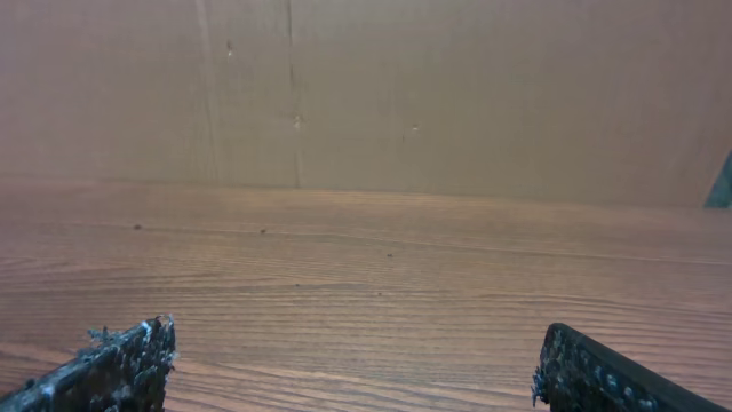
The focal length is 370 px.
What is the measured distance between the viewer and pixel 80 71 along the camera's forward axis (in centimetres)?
61.0

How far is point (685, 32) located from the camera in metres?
0.504

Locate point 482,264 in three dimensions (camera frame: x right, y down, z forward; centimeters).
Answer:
(14.4, 7.3, 44.7)

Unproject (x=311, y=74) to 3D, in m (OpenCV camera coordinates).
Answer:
(-0.080, -0.201, 0.576)

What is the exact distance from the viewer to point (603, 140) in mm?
571

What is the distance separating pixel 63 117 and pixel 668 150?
1.004m

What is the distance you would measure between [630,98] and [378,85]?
1.233 ft

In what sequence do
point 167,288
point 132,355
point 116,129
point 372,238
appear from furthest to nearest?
point 116,129 → point 372,238 → point 167,288 → point 132,355

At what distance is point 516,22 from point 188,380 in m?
0.580

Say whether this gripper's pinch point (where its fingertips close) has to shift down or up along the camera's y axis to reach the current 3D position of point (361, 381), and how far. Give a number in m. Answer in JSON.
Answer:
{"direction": "down", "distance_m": 0.108}

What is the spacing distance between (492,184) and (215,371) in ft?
1.610

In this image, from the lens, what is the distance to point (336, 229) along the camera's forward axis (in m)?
0.520

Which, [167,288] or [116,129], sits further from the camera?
[116,129]

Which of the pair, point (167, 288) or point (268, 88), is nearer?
point (167, 288)

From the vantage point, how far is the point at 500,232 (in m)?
0.517

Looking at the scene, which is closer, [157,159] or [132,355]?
[132,355]

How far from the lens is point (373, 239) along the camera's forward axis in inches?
19.60

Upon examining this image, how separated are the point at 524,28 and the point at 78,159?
0.786 m

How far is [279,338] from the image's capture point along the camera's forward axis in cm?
33.9

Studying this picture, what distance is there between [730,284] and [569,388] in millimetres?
499

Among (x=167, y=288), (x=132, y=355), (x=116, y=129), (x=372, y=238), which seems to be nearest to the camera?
(x=132, y=355)

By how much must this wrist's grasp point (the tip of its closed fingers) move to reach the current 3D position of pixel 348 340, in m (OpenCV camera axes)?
(-0.013, 0.089, 0.243)

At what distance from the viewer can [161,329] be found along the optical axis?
0.301 feet

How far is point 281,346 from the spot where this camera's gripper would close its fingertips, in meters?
0.263

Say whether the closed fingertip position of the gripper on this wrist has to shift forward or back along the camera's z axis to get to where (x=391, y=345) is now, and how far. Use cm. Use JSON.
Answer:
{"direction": "forward", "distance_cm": 23.8}

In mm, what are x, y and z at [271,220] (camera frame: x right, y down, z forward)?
(-133, 24, 543)

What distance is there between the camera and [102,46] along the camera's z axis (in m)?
0.589
